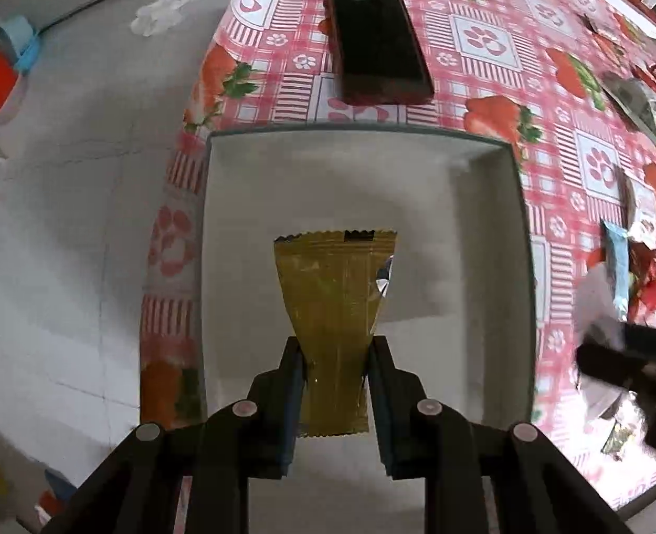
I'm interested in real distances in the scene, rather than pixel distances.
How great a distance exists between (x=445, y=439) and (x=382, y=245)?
65mm

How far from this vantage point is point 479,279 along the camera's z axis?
0.681 feet

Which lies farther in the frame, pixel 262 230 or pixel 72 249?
pixel 72 249

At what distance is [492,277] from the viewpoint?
20.8 cm

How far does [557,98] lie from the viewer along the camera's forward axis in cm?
23.2

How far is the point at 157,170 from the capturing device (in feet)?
1.975

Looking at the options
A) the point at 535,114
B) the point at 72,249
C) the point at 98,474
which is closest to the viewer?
the point at 98,474

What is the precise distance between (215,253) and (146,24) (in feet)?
3.189

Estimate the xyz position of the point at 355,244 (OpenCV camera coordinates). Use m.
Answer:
(0.009, -0.007, 0.108)

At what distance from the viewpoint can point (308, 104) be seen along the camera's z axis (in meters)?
0.228

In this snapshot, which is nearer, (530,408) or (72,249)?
(530,408)

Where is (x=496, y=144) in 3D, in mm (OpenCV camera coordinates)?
(119, -86, 194)

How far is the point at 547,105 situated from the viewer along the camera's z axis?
23.0 centimetres

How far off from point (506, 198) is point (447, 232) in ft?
0.169

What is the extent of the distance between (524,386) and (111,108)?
3.123 ft

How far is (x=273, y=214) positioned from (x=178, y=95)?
632mm

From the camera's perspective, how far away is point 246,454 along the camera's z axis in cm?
6.6

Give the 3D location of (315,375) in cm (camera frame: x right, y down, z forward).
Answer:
(-0.5, 3.8, 10.8)

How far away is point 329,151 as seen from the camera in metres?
0.211

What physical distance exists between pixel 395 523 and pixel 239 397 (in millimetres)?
150

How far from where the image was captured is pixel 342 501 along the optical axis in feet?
0.607

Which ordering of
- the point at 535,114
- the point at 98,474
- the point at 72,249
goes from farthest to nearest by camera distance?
the point at 72,249 → the point at 535,114 → the point at 98,474
